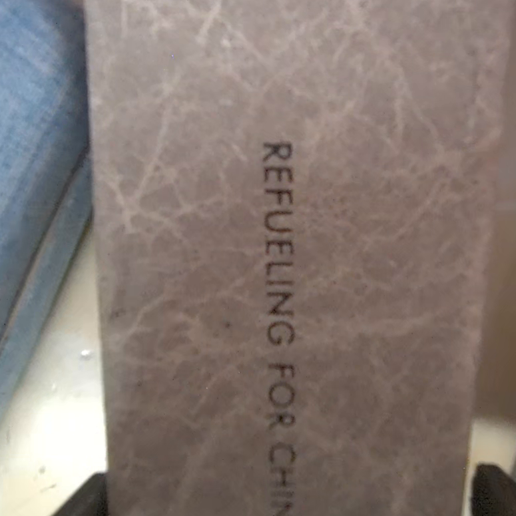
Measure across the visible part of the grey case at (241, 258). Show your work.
True size ≈ 6.4 cm
Edges: (97, 258), (486, 258)
Size in the image = 486 - 97 = 389 px
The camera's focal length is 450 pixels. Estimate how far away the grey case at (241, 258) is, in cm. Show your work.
Depth = focal length · true size / size in the image = 450 · 6.4 / 389 = 7.4 cm
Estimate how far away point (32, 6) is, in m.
0.079
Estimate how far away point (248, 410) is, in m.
0.078
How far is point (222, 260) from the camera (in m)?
0.074
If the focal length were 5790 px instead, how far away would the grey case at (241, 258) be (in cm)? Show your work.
Depth = focal length · true size / size in the image = 5790 · 6.4 / 389 = 95.3 cm
